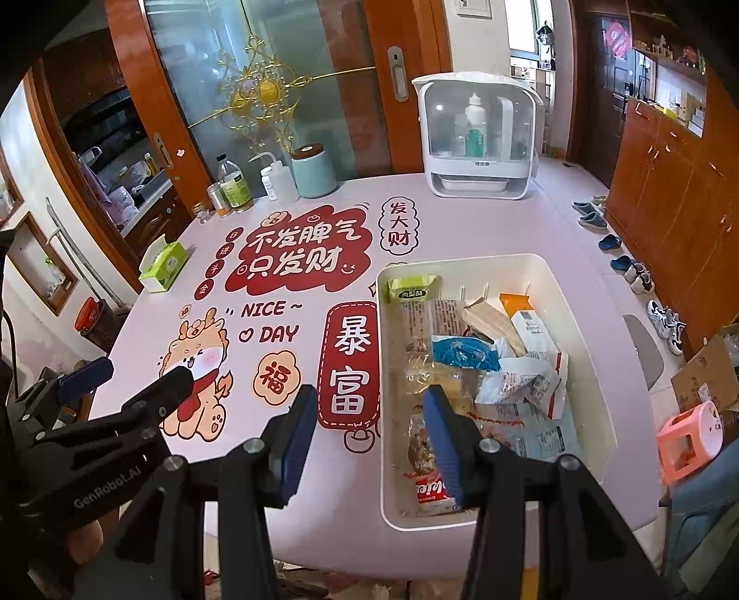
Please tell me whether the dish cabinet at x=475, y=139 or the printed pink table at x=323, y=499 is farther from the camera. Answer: The dish cabinet is further.
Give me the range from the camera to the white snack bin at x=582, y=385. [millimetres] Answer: About 256 mm from the camera.
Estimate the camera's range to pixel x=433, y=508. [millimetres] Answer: I'd say 251 mm.
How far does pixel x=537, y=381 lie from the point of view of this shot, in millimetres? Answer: Around 257 mm.
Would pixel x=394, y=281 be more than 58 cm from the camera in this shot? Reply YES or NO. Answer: NO
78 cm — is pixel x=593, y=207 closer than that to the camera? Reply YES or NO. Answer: NO
